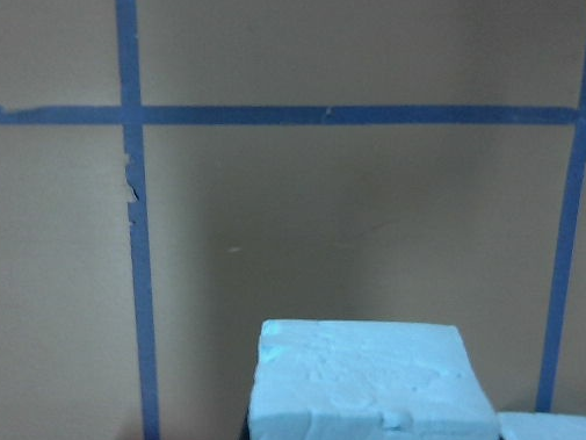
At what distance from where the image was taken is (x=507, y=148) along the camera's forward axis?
28.7 cm

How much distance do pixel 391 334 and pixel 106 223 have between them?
0.194 metres

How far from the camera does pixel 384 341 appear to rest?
0.145 m

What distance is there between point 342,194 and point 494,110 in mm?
92

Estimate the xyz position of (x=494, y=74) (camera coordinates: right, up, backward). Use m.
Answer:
(0.105, 0.076, -0.278)

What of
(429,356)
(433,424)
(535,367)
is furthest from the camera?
(535,367)

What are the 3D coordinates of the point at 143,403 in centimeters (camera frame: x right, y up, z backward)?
(-8.8, -10.8, -31.8)

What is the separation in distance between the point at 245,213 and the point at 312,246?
41 mm

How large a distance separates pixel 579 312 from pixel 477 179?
10.6 centimetres

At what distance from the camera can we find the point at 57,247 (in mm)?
295

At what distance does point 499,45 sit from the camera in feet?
0.903

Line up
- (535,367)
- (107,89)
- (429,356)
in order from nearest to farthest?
(429,356) → (107,89) → (535,367)

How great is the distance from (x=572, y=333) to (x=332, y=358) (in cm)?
23.9

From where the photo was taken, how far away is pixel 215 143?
0.931 ft

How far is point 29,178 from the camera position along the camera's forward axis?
0.287 meters

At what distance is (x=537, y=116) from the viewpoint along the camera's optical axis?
0.930 feet

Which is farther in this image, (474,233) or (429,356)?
(474,233)

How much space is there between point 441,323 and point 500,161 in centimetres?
9.8

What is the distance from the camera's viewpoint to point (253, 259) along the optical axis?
0.299 meters

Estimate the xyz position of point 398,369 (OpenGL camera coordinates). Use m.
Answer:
(0.026, -0.037, -0.132)

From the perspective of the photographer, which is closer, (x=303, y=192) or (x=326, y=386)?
(x=326, y=386)

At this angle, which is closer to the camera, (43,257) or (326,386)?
(326,386)

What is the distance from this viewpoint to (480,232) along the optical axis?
29.8 cm
